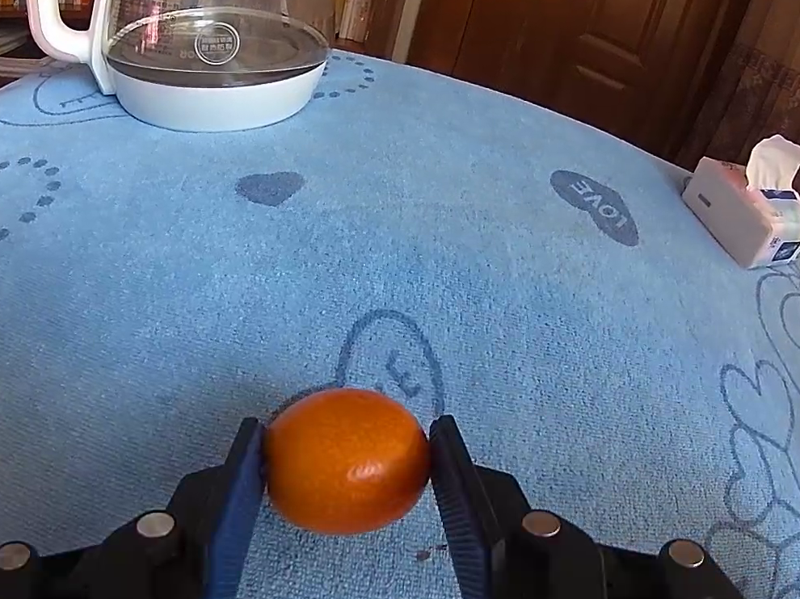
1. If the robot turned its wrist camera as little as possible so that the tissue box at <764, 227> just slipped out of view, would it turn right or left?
Left.
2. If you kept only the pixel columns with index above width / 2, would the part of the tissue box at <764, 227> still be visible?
Yes.
